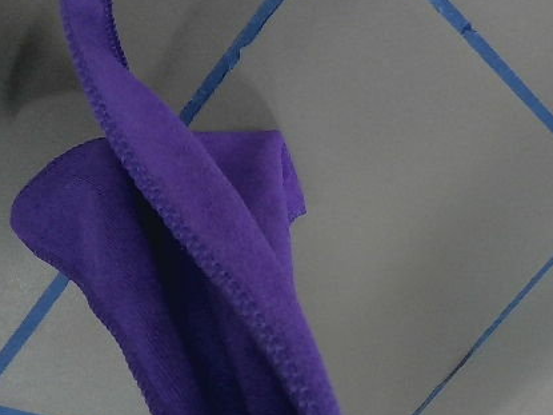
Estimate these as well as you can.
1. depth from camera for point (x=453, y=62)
Around 43.3 cm
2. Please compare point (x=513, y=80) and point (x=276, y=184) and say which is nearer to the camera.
Point (x=276, y=184)
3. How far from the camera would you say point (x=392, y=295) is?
Around 53.4 cm
